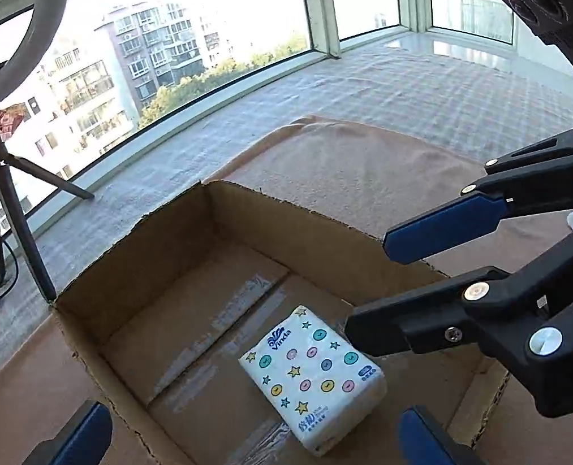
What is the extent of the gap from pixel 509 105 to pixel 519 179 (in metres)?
0.613

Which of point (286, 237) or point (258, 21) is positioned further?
point (258, 21)

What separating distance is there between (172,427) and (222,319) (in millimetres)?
89

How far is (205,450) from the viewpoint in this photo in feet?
0.580

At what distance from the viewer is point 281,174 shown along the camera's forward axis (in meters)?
0.401

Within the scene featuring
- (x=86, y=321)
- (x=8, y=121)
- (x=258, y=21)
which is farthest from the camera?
(x=258, y=21)

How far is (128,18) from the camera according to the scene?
0.456m

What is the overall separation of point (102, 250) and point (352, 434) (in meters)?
0.319

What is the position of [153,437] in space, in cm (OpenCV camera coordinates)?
(-6.9, 10.5, 14.8)

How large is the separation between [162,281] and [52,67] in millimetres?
396

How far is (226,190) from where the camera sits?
0.921 ft

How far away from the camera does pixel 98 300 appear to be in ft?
0.771

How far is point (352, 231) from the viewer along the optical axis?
0.219 meters

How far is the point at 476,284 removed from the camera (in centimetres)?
7.7

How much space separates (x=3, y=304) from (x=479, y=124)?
0.723 meters

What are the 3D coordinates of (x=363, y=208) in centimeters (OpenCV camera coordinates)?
(7.5, -2.5, 33.6)

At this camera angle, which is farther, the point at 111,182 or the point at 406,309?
the point at 111,182

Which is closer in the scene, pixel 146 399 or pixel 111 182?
pixel 146 399

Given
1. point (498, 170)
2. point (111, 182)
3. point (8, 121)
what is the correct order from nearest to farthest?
point (498, 170), point (8, 121), point (111, 182)

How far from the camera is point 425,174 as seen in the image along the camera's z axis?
37.0 centimetres

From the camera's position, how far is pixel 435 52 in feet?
2.915

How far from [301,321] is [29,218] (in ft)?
1.466

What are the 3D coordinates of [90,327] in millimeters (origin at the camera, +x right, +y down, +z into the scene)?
(-153, 69, 232)
